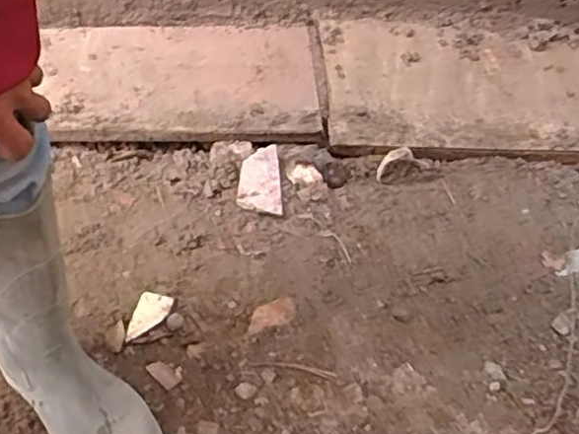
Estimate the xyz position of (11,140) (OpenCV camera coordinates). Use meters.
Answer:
(-0.210, -0.058, 0.488)

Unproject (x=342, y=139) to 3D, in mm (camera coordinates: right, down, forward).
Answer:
(89, -133, 1125)

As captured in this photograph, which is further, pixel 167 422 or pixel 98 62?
pixel 98 62

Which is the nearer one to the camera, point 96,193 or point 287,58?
point 96,193

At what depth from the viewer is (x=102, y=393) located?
0.758m

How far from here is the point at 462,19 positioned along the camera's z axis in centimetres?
132.8

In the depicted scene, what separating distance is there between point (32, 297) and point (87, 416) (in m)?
0.174

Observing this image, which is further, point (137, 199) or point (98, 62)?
point (98, 62)

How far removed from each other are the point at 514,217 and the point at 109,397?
2.345ft

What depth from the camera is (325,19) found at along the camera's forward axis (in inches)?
50.07

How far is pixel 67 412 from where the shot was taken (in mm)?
727

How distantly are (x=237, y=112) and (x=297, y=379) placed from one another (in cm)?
47.7

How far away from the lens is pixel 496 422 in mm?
861

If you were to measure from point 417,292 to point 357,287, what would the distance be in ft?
0.302

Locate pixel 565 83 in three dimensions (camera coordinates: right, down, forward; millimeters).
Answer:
(534, -261, 1293)

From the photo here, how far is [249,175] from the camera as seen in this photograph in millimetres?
1083

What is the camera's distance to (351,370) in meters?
0.873

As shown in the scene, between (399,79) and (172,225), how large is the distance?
0.509 m

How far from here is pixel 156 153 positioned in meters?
1.114

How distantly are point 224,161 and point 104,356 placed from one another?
385 mm

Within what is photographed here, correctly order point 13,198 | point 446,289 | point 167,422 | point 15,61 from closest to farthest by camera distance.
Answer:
point 15,61 → point 13,198 → point 167,422 → point 446,289

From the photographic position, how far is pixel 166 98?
1.126 metres

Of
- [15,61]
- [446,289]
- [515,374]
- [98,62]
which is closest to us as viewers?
[15,61]
